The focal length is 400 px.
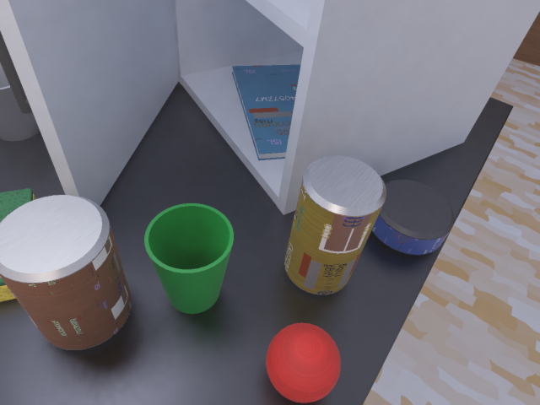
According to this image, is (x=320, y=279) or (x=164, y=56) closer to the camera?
(x=320, y=279)

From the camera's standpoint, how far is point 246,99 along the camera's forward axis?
0.545 meters

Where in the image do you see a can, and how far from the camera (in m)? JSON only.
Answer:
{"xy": [65, 270], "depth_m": 0.250}

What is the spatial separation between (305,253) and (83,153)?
0.222 meters

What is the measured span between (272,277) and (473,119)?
14.08 inches

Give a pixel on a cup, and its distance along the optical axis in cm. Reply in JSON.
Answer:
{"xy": [190, 249], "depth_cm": 36.4}

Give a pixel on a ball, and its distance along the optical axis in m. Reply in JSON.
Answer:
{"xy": [303, 363], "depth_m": 0.281}

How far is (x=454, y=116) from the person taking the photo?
500mm

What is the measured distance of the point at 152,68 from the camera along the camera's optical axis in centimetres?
49.1

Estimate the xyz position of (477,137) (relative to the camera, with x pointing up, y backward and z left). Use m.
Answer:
(0.095, -0.583, -0.302)

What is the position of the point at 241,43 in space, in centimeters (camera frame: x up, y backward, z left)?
(24.0, -60.5, 4.3)

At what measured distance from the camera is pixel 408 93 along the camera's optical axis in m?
0.411

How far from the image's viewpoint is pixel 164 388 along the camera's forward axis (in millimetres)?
311

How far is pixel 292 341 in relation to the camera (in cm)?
29.1

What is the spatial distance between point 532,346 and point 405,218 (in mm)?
1344

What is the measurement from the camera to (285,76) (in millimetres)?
596

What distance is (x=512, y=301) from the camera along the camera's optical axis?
1.513 m

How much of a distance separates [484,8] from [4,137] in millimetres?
536

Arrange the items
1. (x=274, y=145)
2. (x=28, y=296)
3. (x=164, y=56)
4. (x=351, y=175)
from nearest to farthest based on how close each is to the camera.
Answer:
(x=28, y=296) → (x=351, y=175) → (x=274, y=145) → (x=164, y=56)

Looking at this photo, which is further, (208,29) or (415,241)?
(208,29)
